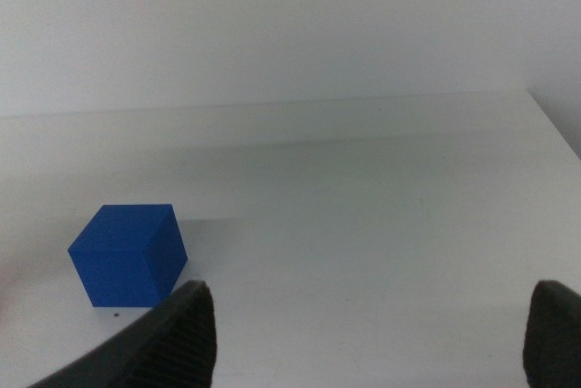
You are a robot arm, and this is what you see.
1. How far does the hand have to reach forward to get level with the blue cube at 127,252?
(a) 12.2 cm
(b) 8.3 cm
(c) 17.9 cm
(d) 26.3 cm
c
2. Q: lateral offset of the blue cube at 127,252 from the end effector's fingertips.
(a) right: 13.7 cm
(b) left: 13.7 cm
b
